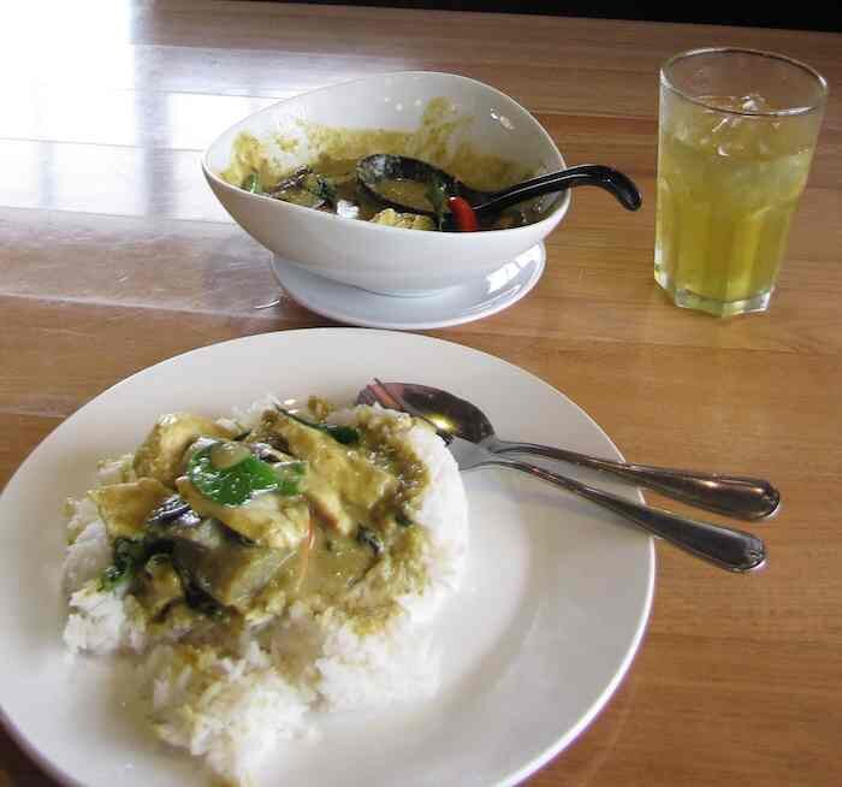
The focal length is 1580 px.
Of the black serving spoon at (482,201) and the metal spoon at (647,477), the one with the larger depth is the black serving spoon.
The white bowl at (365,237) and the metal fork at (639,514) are 0.196 m apart.
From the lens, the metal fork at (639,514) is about 0.649 m away.
